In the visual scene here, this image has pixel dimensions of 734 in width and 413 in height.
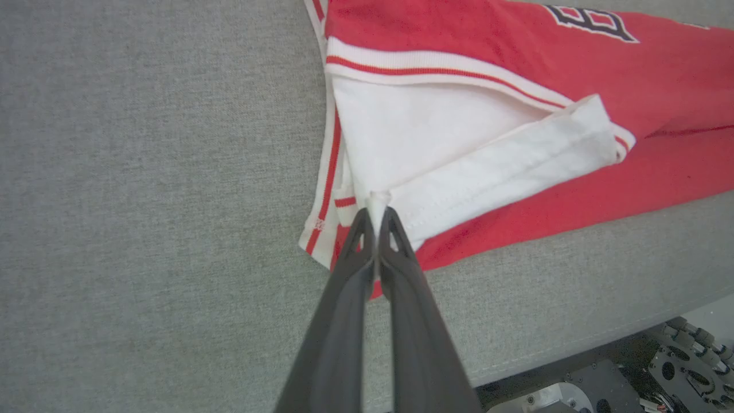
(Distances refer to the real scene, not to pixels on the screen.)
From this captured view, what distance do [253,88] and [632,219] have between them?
23.9 cm

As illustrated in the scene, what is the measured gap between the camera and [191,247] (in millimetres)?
132

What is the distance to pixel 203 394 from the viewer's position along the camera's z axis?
12.9cm

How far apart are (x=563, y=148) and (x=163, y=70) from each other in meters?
0.202

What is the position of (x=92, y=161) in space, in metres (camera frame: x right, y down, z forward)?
(-0.132, -0.017, 0.130)

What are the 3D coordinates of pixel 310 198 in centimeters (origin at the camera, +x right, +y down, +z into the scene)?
(-2.8, 0.1, 14.2)

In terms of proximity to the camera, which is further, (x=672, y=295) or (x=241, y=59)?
(x=672, y=295)

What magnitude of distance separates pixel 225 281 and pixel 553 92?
19.9cm

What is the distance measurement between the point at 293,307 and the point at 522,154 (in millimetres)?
134

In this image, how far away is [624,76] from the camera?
0.165 m

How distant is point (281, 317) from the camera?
136 millimetres

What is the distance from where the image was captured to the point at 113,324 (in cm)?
12.5

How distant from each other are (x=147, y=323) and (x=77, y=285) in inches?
1.45

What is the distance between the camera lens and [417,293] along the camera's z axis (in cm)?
6.7

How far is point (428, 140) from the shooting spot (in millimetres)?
143

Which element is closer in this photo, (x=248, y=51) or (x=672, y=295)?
(x=248, y=51)

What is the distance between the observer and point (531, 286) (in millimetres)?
157

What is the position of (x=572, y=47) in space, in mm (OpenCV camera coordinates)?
(125, -90, 164)

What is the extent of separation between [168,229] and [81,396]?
88 millimetres

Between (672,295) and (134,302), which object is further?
(672,295)

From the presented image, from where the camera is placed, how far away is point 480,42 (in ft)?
0.494
